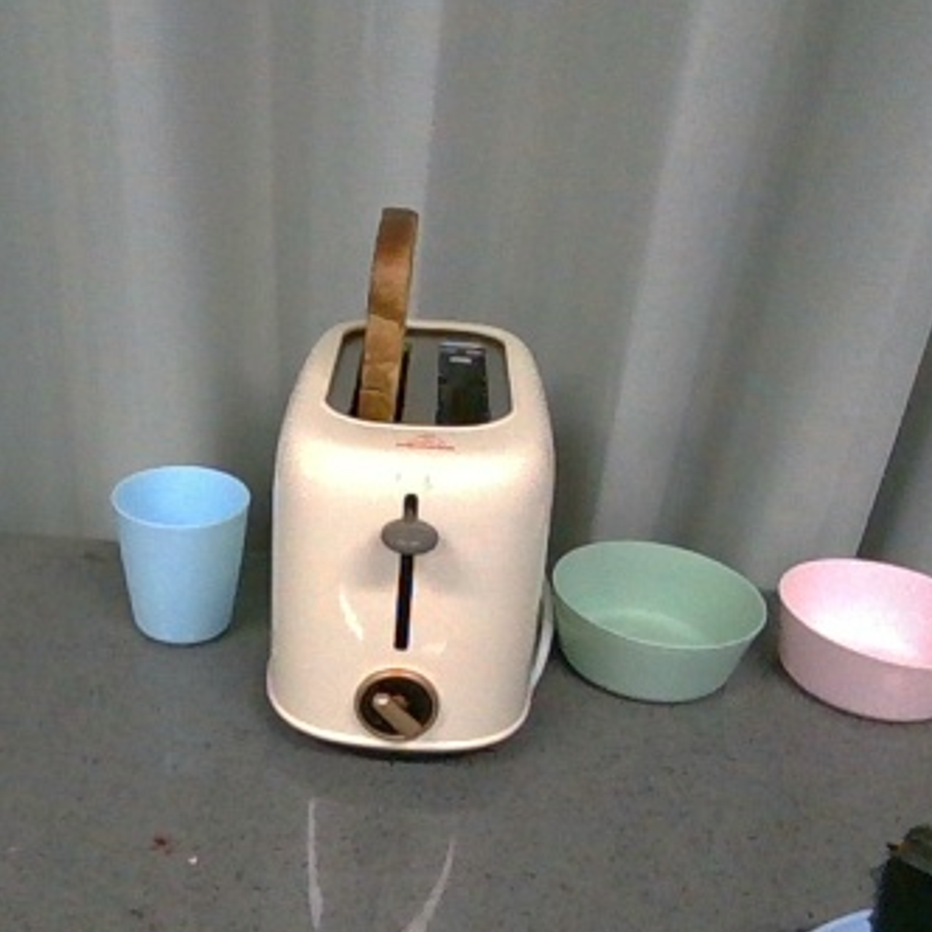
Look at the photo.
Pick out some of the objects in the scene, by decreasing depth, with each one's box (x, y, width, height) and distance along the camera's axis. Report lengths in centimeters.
1. green bowl: [553, 542, 213, 160], 69.2 cm
2. blue cup: [112, 466, 138, 177], 60.1 cm
3. brown bread slice: [357, 208, 61, 213], 53.7 cm
4. cream toaster: [267, 323, 286, 429], 50.6 cm

